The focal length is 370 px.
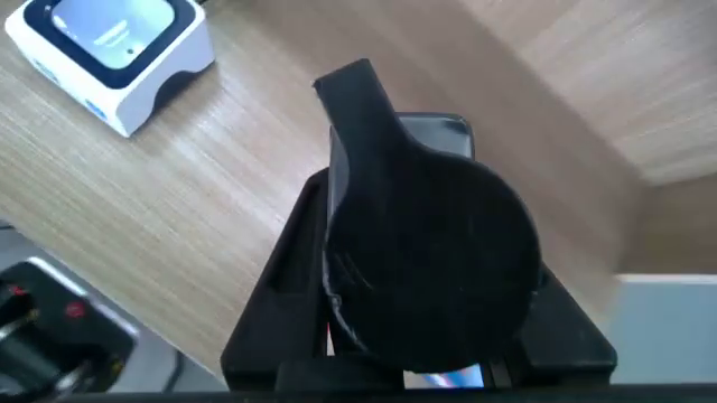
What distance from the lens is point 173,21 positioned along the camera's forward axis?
274 mm

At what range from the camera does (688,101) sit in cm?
35.6

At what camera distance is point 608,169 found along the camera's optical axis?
452 millimetres

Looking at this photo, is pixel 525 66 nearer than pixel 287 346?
No

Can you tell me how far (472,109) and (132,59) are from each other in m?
0.330

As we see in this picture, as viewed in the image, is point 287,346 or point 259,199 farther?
point 259,199

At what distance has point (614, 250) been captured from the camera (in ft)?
1.389

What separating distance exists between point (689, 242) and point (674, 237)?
0.053ft

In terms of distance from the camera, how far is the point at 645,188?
447 mm

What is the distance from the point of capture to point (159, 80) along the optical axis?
28.7 cm

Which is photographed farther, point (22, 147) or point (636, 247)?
point (636, 247)

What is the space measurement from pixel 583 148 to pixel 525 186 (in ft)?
0.342

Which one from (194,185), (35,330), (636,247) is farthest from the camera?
(35,330)

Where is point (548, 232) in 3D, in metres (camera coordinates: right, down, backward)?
(0.216, 0.038, -0.410)

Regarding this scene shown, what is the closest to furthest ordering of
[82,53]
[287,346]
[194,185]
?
[287,346] → [82,53] → [194,185]

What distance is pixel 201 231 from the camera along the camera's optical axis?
312 millimetres

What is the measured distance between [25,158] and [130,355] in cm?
66.7

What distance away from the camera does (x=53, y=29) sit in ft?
0.821

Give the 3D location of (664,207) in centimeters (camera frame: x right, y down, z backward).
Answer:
(34.5, 1.0, -40.5)

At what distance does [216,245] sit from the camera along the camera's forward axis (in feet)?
1.030

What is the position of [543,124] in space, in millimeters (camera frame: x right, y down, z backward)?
(227, -89, -440)

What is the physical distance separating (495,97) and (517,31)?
7.3 centimetres

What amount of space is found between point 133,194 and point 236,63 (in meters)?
0.151
